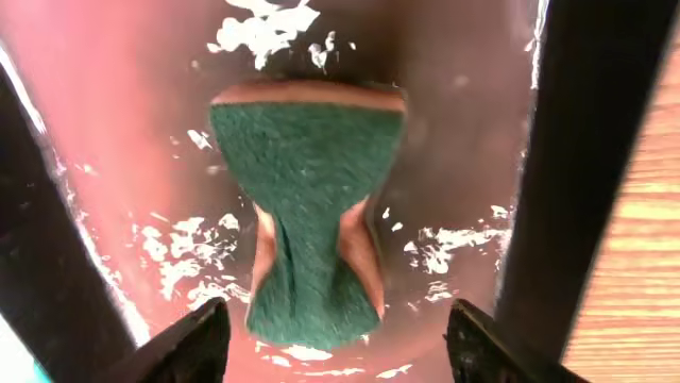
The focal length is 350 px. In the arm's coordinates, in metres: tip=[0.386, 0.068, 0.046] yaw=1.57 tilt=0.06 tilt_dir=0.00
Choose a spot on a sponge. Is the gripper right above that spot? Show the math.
Sponge: at (308, 201)
Going straight down, the gripper lands at: (336, 272)
Error right in the picture: about -0.008 m
Error up in the picture: about 0.026 m
Picture right, in the arm's axes = (cos(yaw), sin(yaw)) = (cos(1.57), sin(1.57)) = (0.001, 1.000)
Picture up, in the arm's axes = (-sin(yaw), cos(yaw)) = (-1.000, 0.001)
Move = error right * picture right + error up * picture up = -0.008 * (0.001, 1.000) + 0.026 * (-1.000, 0.001) = (-0.026, -0.008) m
Goal = tip + move = (0.386, 0.068) + (-0.026, -0.008) = (0.360, 0.060) m
Length of the move = sqrt((-0.026)^2 + (-0.008)^2) = 0.027 m
Lined up (within 0.02 m)? 0.027 >= 0.02, so no
